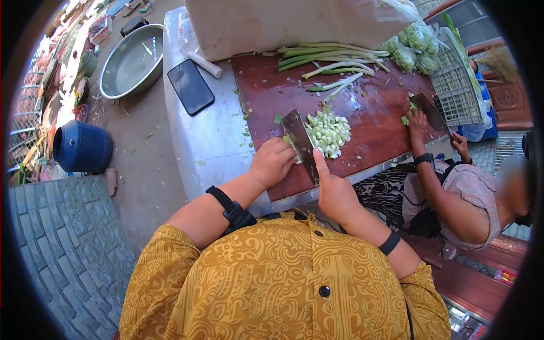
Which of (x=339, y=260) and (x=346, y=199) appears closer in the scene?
(x=339, y=260)

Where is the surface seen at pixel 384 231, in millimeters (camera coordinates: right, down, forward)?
(200, 108, 248)

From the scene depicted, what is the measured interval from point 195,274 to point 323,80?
0.51m

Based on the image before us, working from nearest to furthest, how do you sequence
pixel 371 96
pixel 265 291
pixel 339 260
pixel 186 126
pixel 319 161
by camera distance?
pixel 265 291, pixel 339 260, pixel 319 161, pixel 186 126, pixel 371 96

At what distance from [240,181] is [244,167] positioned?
0.239ft

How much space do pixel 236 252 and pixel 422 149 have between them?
0.62m

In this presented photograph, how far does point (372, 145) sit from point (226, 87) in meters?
0.44

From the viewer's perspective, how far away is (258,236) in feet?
0.60

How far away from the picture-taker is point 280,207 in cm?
42.4

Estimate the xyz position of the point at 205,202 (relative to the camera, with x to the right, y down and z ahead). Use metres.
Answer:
(-0.114, 0.054, 0.278)

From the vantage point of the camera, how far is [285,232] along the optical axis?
20.0cm

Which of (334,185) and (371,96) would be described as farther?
(371,96)

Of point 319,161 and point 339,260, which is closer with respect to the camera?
point 339,260

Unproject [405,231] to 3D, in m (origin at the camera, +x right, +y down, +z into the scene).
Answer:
(0.540, 0.246, 0.514)

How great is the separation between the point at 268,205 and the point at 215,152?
18.2 cm

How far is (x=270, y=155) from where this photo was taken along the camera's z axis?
0.35 m

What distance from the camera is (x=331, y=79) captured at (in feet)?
1.42

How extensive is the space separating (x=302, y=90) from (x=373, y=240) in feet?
1.26

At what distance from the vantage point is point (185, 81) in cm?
36.0

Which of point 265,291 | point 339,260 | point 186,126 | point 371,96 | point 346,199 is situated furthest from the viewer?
point 371,96

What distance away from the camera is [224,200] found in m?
0.30

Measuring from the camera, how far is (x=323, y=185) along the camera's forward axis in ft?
1.00

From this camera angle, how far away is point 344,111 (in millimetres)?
439
